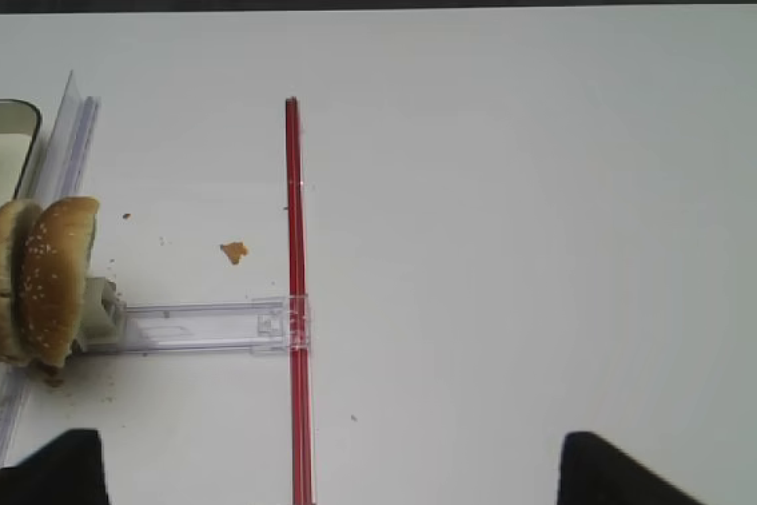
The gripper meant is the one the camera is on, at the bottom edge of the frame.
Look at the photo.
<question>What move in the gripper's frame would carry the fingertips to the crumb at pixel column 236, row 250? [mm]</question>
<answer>left by 64, down by 58, forward by 330</answer>
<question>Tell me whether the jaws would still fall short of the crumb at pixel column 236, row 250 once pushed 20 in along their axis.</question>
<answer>no</answer>
